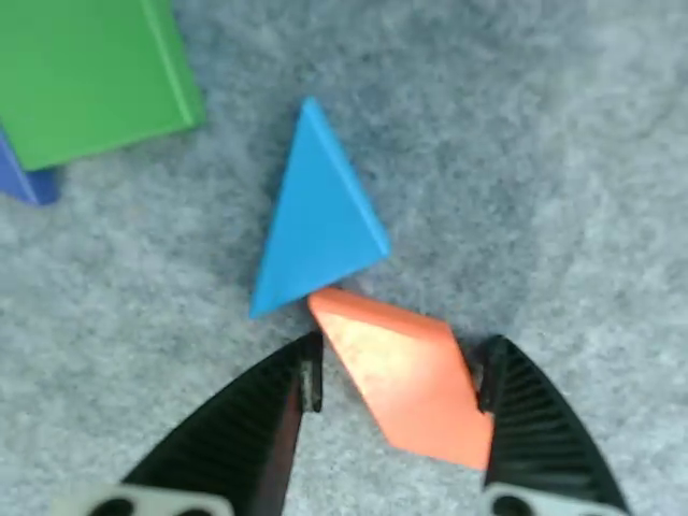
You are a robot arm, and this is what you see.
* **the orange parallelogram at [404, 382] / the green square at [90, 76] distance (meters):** 0.088
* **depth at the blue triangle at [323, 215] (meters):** 0.096
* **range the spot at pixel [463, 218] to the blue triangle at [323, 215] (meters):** 0.032
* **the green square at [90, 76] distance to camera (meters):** 0.084
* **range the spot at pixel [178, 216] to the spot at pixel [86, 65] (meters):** 0.033
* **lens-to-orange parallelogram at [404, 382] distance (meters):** 0.112
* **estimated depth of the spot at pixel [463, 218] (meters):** 0.106
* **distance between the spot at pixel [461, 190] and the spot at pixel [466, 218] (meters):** 0.006
